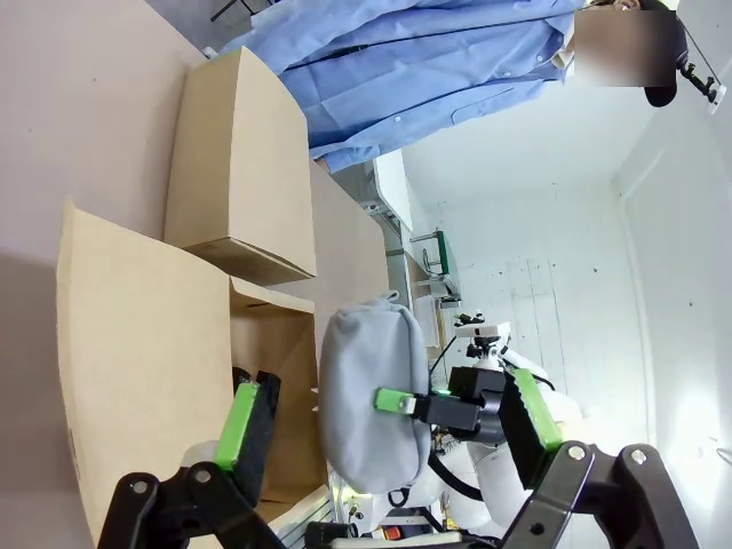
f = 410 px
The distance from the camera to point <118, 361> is 8in.
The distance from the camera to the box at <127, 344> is 8in.
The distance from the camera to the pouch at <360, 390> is 16in.
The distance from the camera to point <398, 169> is 74in.
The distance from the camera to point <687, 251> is 95in.
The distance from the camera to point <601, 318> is 123in.
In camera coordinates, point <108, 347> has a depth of 7in.
